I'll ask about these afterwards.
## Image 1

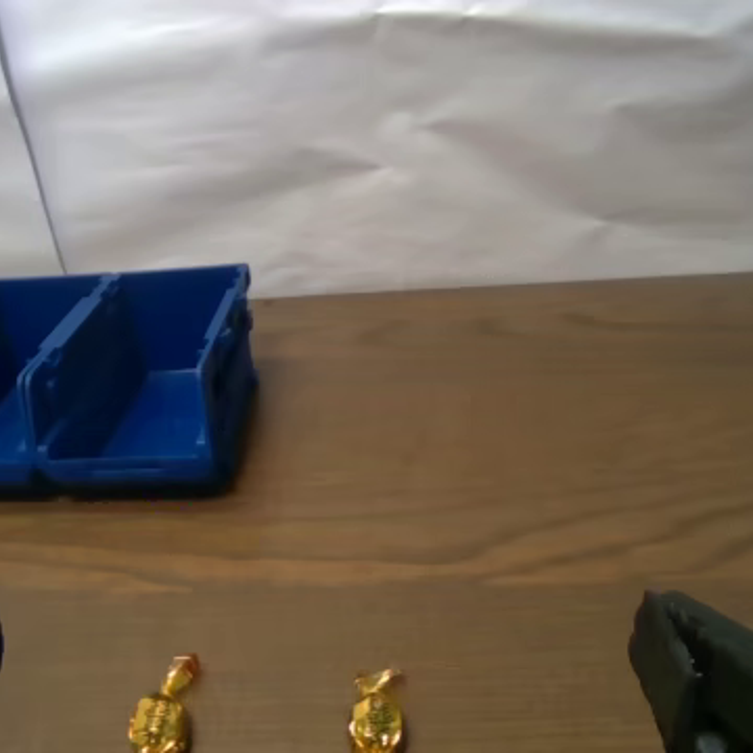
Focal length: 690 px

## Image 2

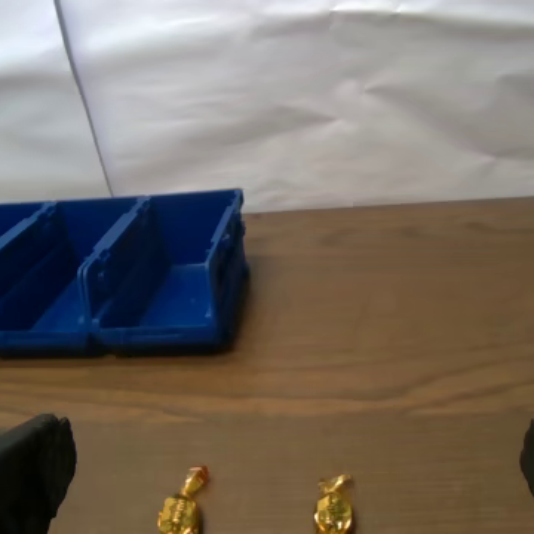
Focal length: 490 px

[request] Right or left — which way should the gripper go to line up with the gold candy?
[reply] left
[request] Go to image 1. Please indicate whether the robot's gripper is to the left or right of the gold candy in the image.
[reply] right
